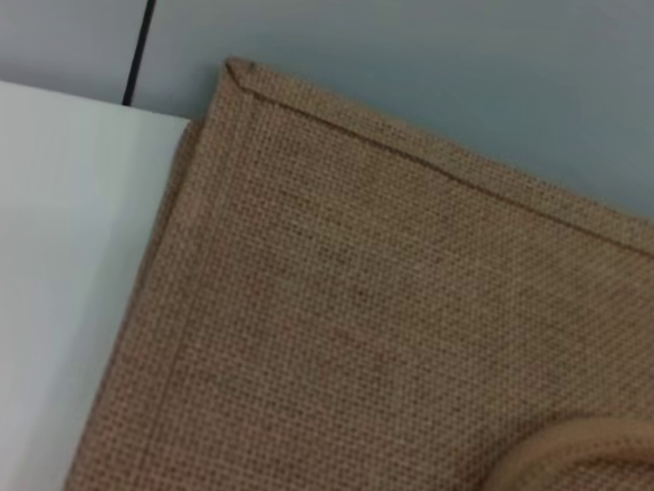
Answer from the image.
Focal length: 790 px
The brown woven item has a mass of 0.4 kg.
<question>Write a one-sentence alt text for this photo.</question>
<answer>Close-up of a coarse brown woven bag with stitched edges, lying on a pale surface.</answer>
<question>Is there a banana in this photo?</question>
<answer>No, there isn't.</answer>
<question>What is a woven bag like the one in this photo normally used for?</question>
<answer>It is normally used for carrying things such as groceries or other belongings.</answer>
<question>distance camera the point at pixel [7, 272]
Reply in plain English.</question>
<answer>It's about 0.260m away.</answer>
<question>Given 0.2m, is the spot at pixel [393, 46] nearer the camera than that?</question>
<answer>no</answer>
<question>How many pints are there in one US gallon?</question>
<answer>8 pints</answer>
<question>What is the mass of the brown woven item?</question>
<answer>0.4 kg</answer>
